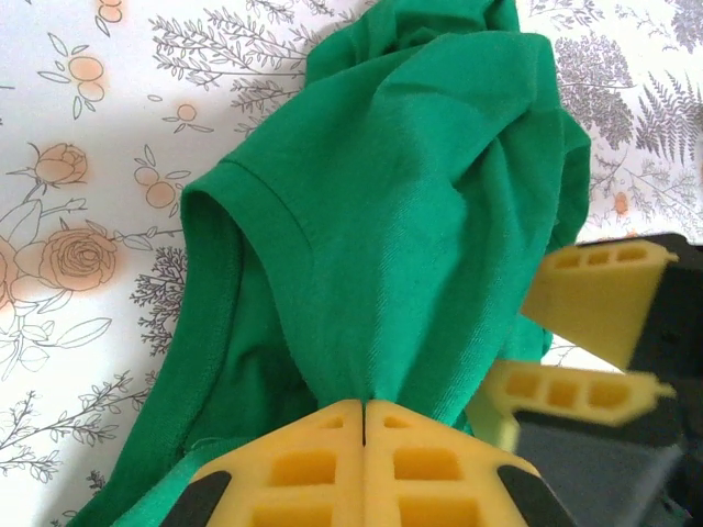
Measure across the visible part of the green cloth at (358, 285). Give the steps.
True size ≈ 18.0 cm
Edges: (184, 226), (544, 349)
Size in the image = √((544 − 184)² + (349 − 226)²) = 380 px
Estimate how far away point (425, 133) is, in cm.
15.6
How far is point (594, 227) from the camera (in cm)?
34.5
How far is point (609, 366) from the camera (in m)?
0.318
